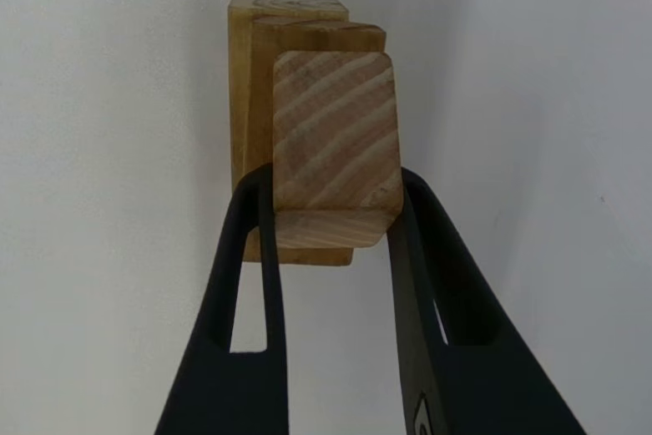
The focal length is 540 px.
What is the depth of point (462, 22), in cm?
15.6
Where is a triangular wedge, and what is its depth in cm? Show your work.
Location: (336, 140)
Endpoints: (271, 157), (399, 148)
Span in pixels = √((399 - 271)² + (157 - 148)²) = 128 px
True span ≈ 2.5 cm
Depth = focal length × true span / span in pixels = 540 × 2.5 / 128 = 10.5 cm
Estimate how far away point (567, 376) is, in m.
0.224
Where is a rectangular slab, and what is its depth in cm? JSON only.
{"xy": [262, 91], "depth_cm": 11.9}
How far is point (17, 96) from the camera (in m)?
0.157
